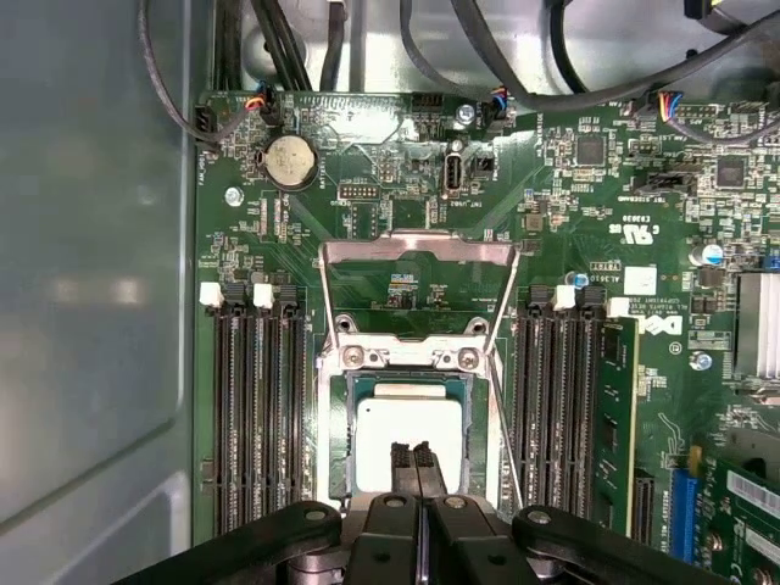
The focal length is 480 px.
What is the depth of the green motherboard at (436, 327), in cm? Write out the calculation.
Physical size ≈ 23.3 cm
Opposite edges: (194, 316), (760, 343)
Apparent size = sqrt((760 - 194)^2 + (343 - 316)^2) = 567 px
Distance = focal length * physical size / apparent size = 480 * 23.3 / 567 = 19.7 cm
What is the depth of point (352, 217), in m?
0.203
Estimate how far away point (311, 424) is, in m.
0.204
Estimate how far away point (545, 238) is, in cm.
20.2
